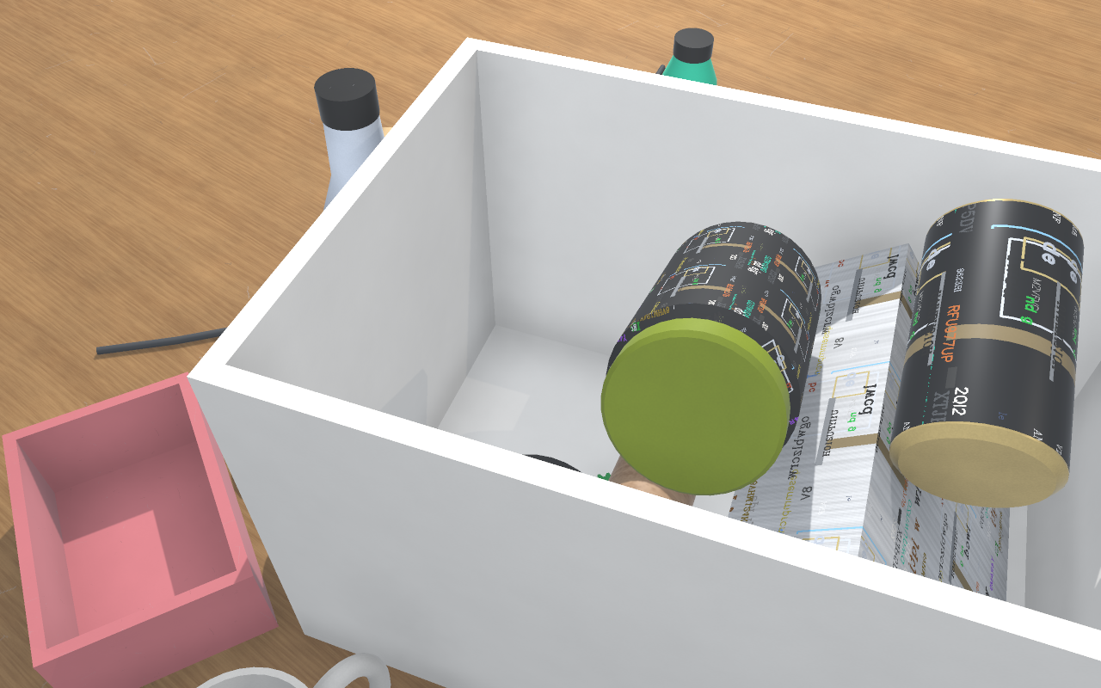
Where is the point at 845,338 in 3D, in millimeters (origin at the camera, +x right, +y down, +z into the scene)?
(141, -3, 442)

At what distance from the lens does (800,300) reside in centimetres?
38.9

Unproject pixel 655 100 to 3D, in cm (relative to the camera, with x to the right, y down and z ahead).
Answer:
(5.5, -12.7, 48.3)

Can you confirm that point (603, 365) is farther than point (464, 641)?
Yes

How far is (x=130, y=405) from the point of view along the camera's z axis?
1.796 ft

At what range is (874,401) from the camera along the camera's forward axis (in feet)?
1.32

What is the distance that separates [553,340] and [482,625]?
271 mm

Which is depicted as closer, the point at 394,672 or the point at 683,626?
the point at 683,626

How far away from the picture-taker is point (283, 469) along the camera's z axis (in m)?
0.37

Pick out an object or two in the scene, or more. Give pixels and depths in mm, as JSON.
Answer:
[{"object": "jar", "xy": [715, 361], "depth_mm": 333}]

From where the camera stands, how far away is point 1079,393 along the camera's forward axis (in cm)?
51.9

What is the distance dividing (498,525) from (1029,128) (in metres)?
0.71

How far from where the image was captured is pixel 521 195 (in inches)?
22.18

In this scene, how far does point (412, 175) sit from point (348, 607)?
8.53 inches

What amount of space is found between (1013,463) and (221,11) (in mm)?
899

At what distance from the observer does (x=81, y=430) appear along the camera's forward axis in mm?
543

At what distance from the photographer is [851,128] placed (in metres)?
0.46
